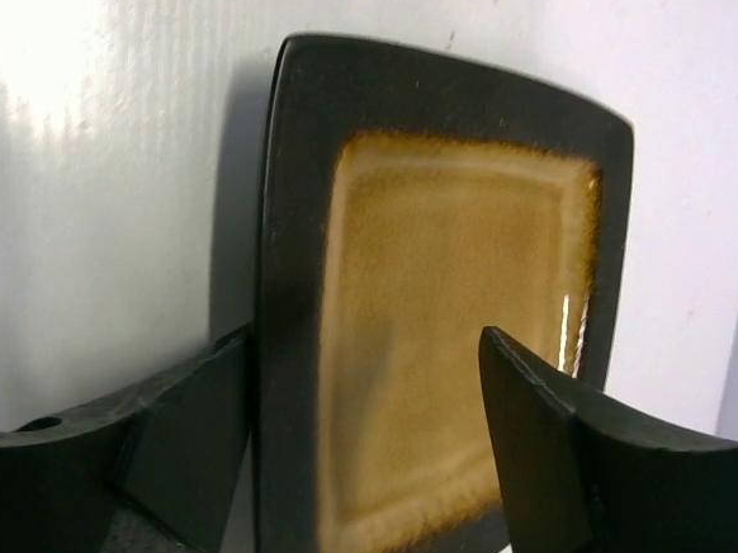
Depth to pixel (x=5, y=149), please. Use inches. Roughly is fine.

That's 4 in.

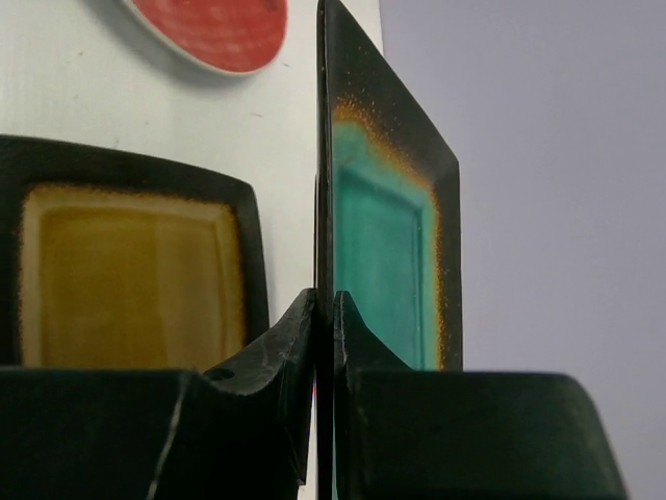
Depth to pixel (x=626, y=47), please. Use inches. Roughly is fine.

That's 20 in.

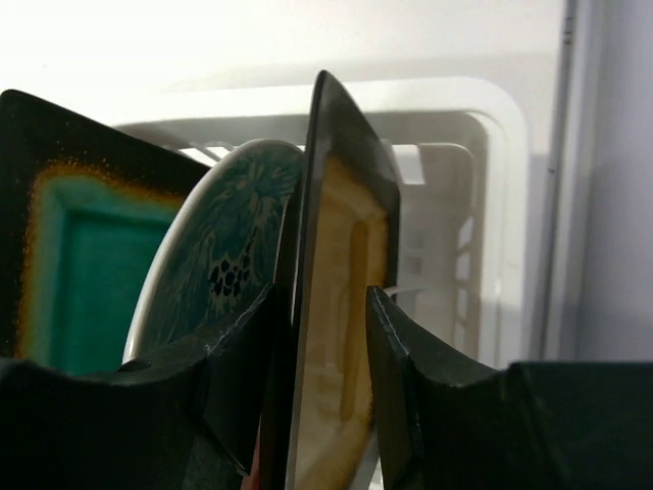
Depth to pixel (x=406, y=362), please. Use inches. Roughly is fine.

That's 3 in.

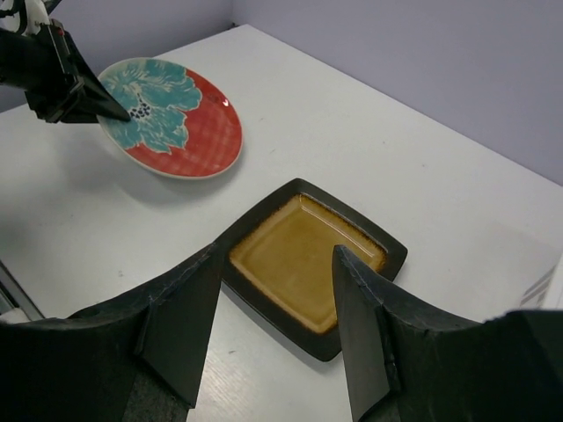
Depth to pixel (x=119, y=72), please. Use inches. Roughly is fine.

That's 19 in.

